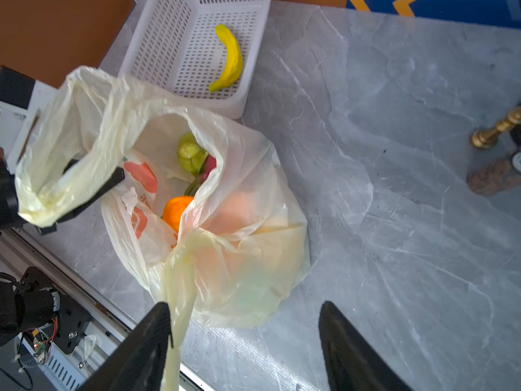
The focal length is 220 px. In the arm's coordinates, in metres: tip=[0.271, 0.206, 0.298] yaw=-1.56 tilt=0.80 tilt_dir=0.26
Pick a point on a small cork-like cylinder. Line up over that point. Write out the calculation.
Small cork-like cylinder: pixel (505, 175)
Going straight down, the gripper lands at: (289, 276)
Error right in the picture ≈ 0.277 m
Error up in the picture ≈ 0.118 m
Picture right, in the arm's axes = (cos(yaw), sin(yaw)) = (cos(-1.56), sin(-1.56)) = (0.011, -1.000)
Picture up, in the arm's axes = (-sin(yaw), cos(yaw)) = (1.000, 0.011)
Move = error right × picture right + error up × picture up = 0.277 × (0.011, -1.000) + 0.118 × (1.000, 0.011) = (0.121, -0.276) m
Goal = tip + move = (0.271, 0.206) + (0.121, -0.276) = (0.392, -0.070) m
Distance to move = √(0.121² + (-0.276)²) = 0.301 m
Already lined up (within 0.02 m)? 0.301 ≥ 0.02, so no
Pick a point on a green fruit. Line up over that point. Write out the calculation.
Green fruit: pixel (190, 151)
Going straight down, the gripper lands at: (289, 276)
Error right in the picture ≈ -0.151 m
Error up in the picture ≈ 0.187 m
Picture right, in the arm's axes = (cos(yaw), sin(yaw)) = (cos(-1.56), sin(-1.56)) = (0.011, -1.000)
Picture up, in the arm's axes = (-sin(yaw), cos(yaw)) = (1.000, 0.011)
Move = error right × picture right + error up × picture up = -0.151 × (0.011, -1.000) + 0.187 × (1.000, 0.011) = (0.185, 0.153) m
Goal = tip + move = (0.271, 0.206) + (0.185, 0.153) = (0.456, 0.359) m
Distance to move = √(0.185² + 0.153²) = 0.240 m
Already lined up (within 0.02 m)? 0.240 ≥ 0.02, so no
